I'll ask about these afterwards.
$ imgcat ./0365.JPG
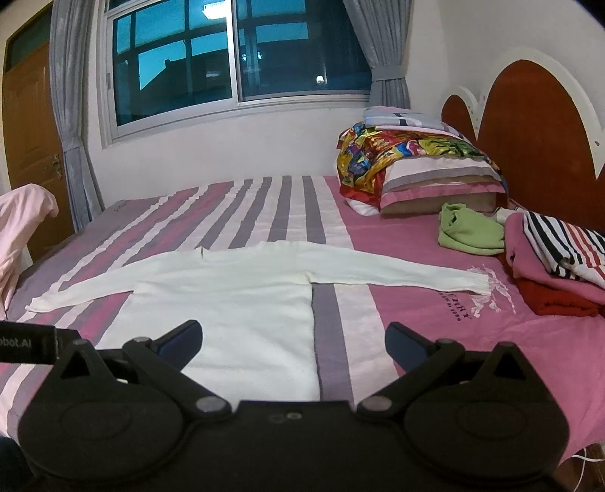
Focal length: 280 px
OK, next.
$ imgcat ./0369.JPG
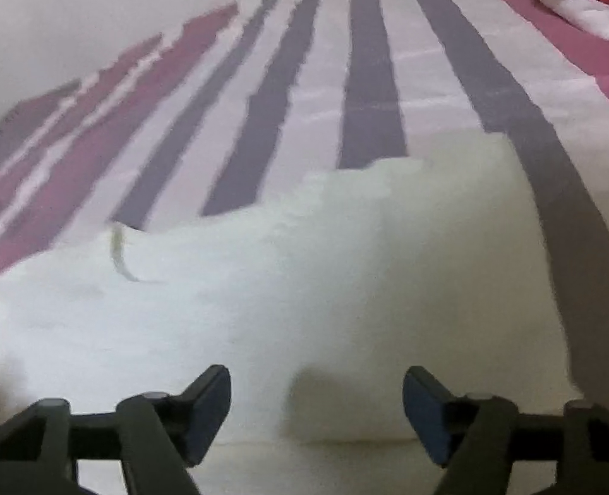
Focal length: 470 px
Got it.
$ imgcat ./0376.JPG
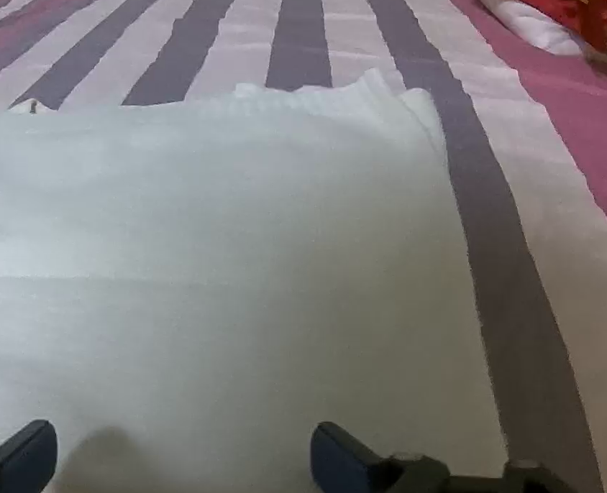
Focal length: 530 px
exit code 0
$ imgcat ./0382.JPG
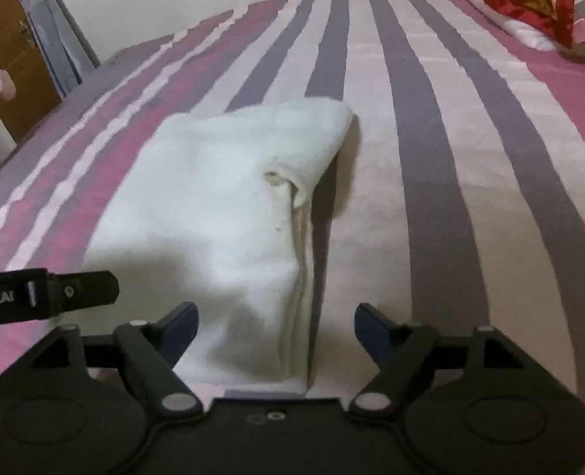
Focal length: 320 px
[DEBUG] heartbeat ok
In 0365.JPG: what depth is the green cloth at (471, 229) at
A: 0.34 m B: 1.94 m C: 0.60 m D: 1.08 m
C
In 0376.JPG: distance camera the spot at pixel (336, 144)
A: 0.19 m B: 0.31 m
B
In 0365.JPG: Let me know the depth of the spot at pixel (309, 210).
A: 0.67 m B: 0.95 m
B
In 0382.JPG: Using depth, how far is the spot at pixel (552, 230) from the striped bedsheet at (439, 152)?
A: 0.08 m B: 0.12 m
B
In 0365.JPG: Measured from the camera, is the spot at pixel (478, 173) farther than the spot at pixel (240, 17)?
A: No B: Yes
A
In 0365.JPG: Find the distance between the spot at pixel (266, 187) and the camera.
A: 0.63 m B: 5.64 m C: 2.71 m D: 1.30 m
D
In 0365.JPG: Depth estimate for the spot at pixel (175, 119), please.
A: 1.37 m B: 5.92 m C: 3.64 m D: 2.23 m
A
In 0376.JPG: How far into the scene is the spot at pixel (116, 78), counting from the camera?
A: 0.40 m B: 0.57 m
A
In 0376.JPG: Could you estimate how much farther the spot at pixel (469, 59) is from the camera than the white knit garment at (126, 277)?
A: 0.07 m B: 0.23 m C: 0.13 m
B
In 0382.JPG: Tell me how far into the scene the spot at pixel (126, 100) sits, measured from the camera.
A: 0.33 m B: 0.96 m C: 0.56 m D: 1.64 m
C
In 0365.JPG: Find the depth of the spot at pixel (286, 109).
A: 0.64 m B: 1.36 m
B
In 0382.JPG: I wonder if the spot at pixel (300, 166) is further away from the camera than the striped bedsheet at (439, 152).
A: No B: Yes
A
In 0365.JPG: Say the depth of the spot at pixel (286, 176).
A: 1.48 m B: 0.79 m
A
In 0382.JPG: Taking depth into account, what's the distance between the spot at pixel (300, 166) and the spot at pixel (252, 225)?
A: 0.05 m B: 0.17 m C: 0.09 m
A
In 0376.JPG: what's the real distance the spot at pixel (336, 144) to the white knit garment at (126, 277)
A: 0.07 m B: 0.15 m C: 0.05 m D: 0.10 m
B
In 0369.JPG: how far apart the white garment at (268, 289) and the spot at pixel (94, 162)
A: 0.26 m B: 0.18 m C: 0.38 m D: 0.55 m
C
